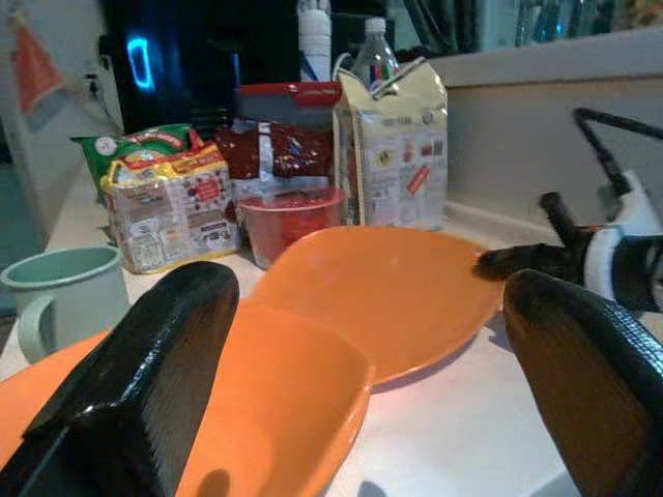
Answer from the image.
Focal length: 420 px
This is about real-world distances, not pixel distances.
From the point at 593,481 to the point at 274,212 it is 16.3 inches.
Between the point at 593,481 and the point at 259,255, the object deeper in the scene is the point at 259,255.
In this image, the depth of the point at 286,173 is roughly 21.7 inches.
In this image, the depth of the point at 618,355 is roughly 2.5 inches.
From the lens, the point at 59,260 is about 14.1 inches away.
The distance separating the point at 59,260 and the point at 147,196 is roughly 5.6 inches.
The point at 259,255 lies at a distance from the point at 618,355 of about 17.9 inches.
The point at 147,196 is at a depth of 18.8 inches.
